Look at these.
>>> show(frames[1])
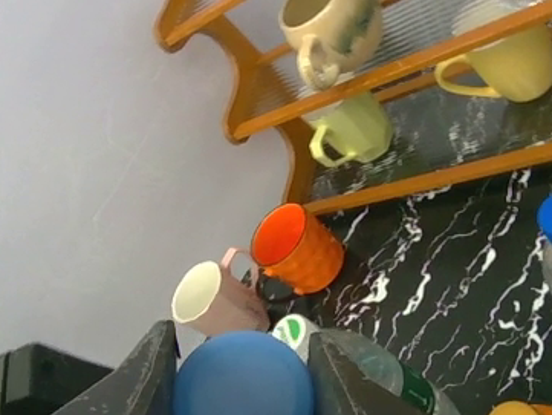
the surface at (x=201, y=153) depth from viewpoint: 0.863 meters
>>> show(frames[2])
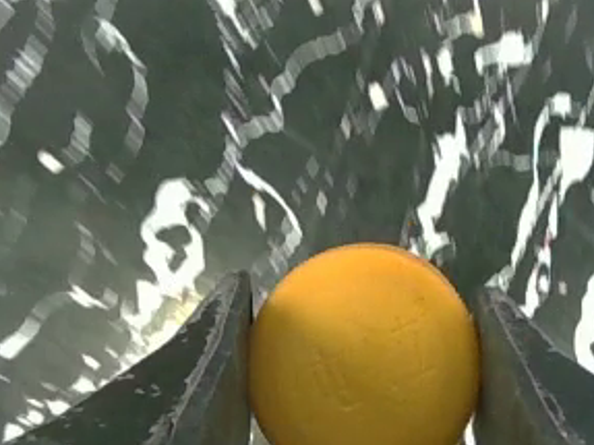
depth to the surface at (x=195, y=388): 0.099 meters
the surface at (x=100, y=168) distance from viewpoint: 0.338 meters
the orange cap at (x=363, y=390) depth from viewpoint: 0.127 meters
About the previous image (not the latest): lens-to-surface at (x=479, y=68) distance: 0.660 meters
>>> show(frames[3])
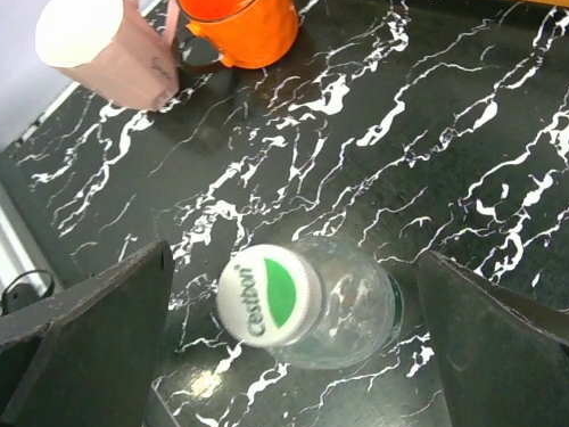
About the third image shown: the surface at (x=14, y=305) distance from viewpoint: 0.450 meters
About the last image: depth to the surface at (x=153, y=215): 0.432 meters
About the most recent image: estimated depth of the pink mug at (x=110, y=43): 0.347 meters
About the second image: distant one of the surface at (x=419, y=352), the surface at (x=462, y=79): the surface at (x=462, y=79)
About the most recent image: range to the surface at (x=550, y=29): 0.350 meters
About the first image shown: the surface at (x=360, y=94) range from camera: 0.724 meters
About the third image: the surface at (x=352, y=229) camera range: 0.368 meters
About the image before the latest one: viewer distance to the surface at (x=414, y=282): 0.134 meters
